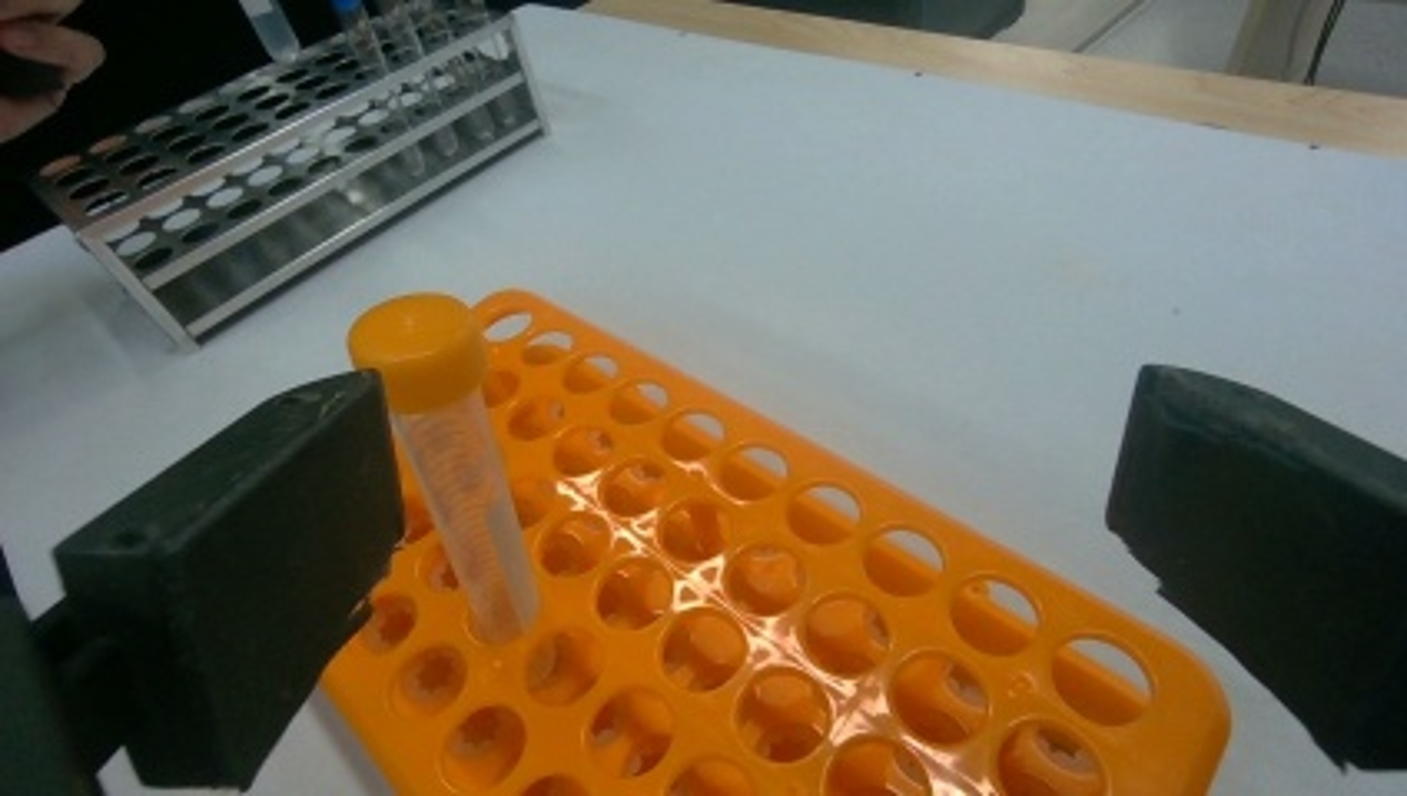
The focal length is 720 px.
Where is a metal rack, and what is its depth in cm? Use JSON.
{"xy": [283, 157], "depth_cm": 37.4}
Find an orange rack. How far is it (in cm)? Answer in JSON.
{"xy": [731, 611], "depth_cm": 16.3}
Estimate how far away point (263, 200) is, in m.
0.362
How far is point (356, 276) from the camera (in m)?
0.379
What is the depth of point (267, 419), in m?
0.074
